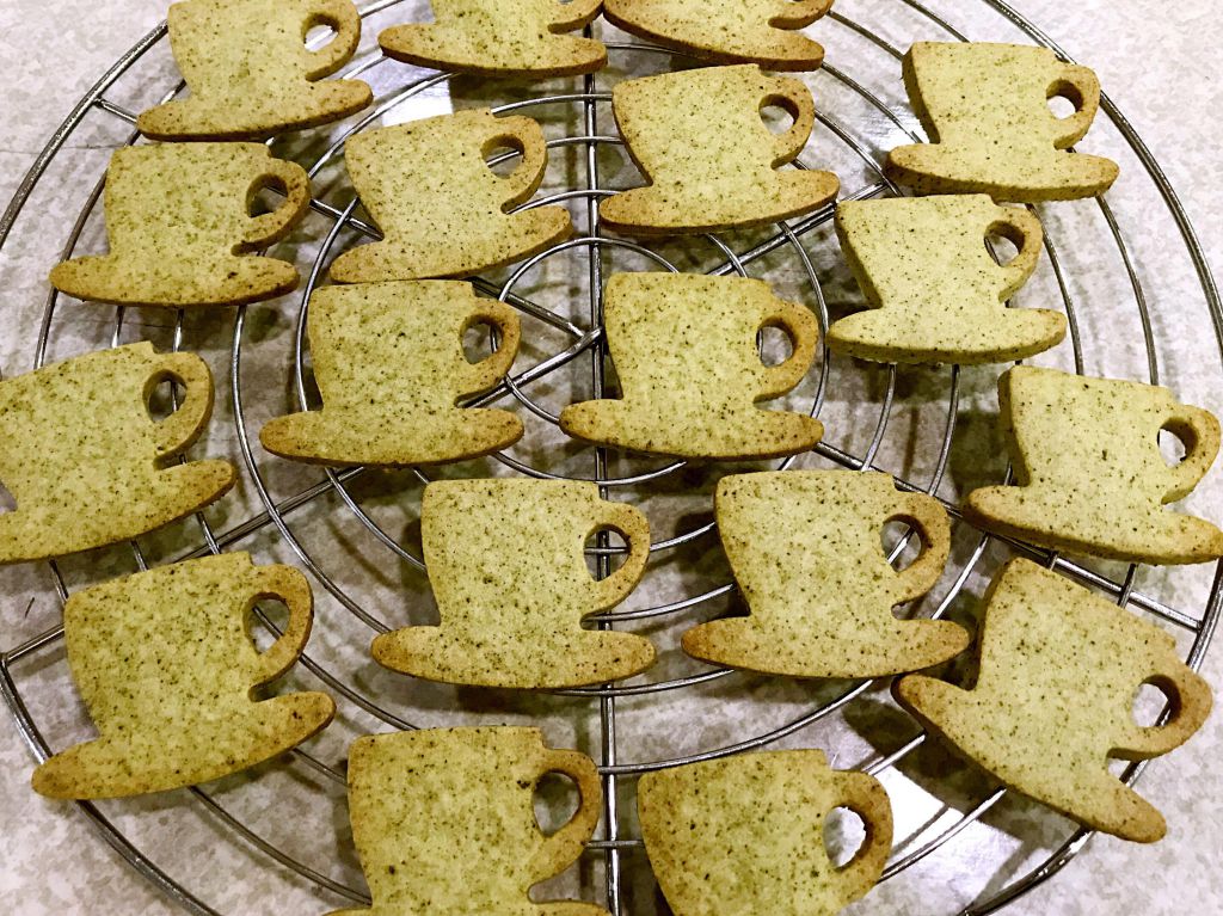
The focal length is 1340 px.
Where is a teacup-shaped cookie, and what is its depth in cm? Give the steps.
Location: (1065, 700)
Edge pixels: (979, 639), (1163, 822)
Size in pixels = sqrt((1163 - 979)**2 + (822 - 639)**2) = 260 px
Physical size ~ 5.4 cm
Distance from the camera = focal length * physical size / size in pixels = 1340 * 5.4 / 260 = 27.8 cm
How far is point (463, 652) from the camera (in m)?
0.276
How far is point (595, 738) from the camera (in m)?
0.293
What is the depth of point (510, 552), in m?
0.282
